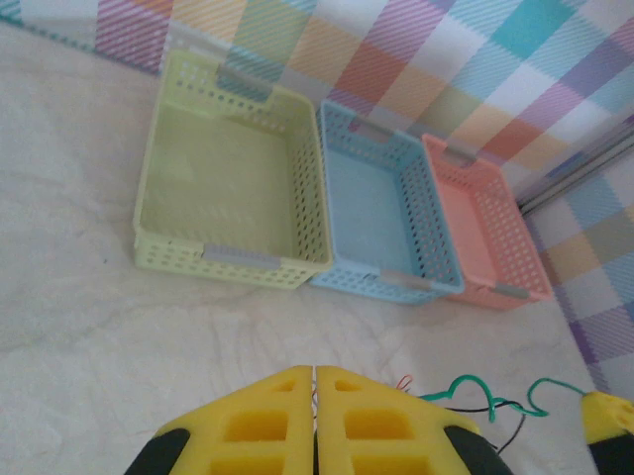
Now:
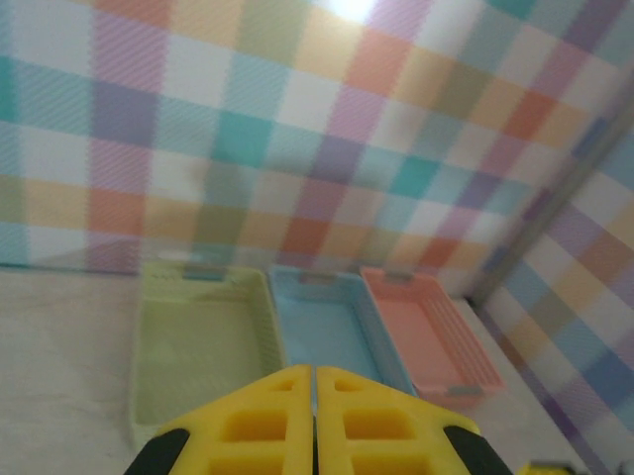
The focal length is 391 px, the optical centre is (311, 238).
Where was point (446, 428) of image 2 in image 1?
on the gripper
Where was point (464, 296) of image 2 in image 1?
[515, 199]
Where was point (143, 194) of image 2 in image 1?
out of view
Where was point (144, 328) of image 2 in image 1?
[160, 133]
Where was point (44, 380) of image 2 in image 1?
[34, 160]
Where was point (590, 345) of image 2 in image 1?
out of view
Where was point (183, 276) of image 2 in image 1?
[216, 82]
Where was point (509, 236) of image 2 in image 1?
[599, 140]
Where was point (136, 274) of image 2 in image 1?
[158, 72]
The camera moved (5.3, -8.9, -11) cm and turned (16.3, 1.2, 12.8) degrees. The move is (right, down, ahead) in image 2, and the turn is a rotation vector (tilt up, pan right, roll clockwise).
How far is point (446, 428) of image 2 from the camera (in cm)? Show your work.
Match in image 1: it moves with the camera, so can't triangulate
Depth by eye ≈ 6.3 cm
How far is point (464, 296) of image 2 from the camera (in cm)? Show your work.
Match in image 1: (515, 199)
Lens distortion: small
Without the rotation = (515, 199) rotated by (-16.3, -1.2, -12.8) degrees = (503, 267)
Shift in x = 503 - 464 = 39 px
Pixels from centre = 503 - 311 = 192 px
Depth = (focal length × move right - pixels from centre × move ahead) / shift = (391 × 5.3 - 192 × (-11)) / 39 = (2072.3 - (-2112)) / 39 = 4184.3 / 39 = 107.3 cm
